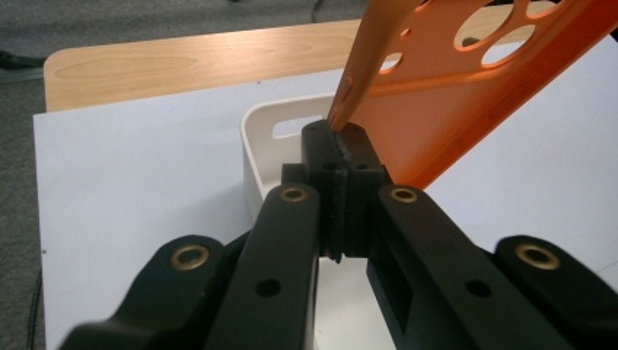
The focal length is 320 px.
point (458, 150) range from camera:
6.2 in
camera range to point (602, 168):
15.1 in
point (575, 296) distance from viewpoint:
2.1 in
point (333, 175) distance from viewpoint:
3.5 in
